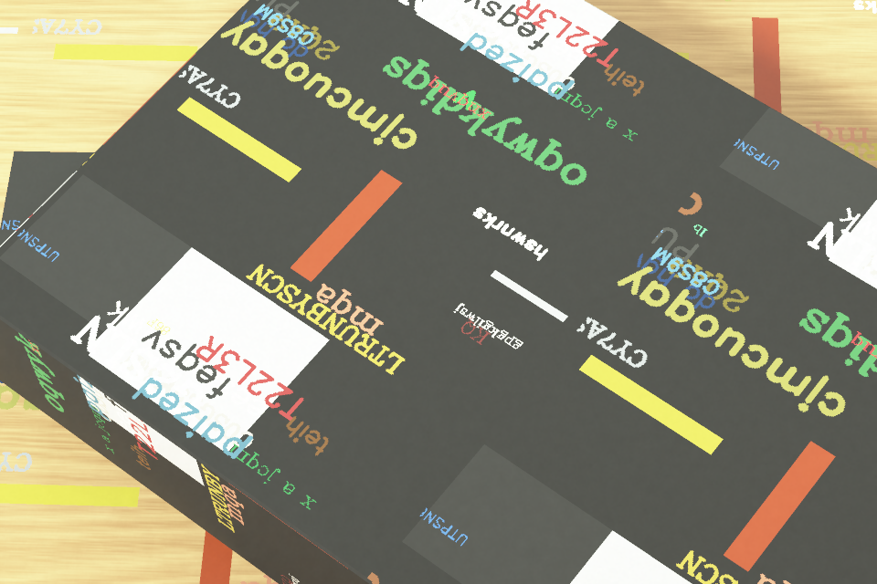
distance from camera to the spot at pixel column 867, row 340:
61.9 centimetres
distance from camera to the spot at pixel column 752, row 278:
63.1 centimetres
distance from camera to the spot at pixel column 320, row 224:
64.7 centimetres
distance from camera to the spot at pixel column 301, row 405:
61.7 centimetres
